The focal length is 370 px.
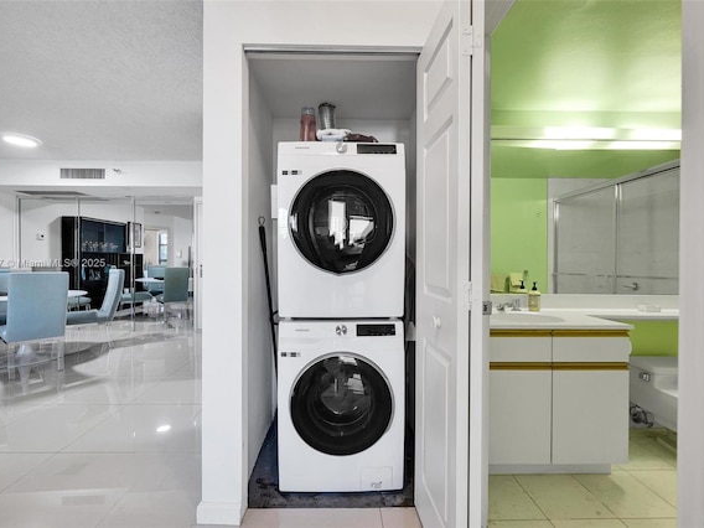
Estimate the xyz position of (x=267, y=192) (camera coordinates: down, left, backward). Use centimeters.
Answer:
(-50, 60, -261)

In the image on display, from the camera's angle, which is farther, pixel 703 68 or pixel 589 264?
pixel 589 264

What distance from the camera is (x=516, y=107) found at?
267 cm

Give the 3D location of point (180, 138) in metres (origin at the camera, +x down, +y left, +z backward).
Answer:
(-1.59, 2.18, -4.69)

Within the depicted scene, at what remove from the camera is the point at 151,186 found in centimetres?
584

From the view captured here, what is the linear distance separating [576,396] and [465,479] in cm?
132

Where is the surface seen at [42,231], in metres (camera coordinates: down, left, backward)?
(-0.58, 5.50, -6.52)

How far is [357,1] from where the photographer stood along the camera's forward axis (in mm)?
1794

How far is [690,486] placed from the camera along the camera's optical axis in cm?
53

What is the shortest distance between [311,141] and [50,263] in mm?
6919

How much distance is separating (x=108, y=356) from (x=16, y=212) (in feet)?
12.2

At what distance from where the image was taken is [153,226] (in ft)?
23.4

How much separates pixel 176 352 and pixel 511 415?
4411 mm

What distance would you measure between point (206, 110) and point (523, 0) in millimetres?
1581

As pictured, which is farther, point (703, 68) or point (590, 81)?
point (590, 81)

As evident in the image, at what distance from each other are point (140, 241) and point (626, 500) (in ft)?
25.3

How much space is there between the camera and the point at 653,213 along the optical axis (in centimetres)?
271

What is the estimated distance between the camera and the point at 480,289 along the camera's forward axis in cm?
126

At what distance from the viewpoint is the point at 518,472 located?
92.1 inches

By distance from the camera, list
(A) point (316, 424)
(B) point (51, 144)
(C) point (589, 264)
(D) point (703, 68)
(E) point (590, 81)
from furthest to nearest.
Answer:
(B) point (51, 144)
(C) point (589, 264)
(E) point (590, 81)
(A) point (316, 424)
(D) point (703, 68)

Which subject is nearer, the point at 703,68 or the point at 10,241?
the point at 703,68

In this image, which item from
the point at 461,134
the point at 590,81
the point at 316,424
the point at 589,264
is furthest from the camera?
the point at 589,264

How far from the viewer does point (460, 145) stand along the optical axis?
1.27 m
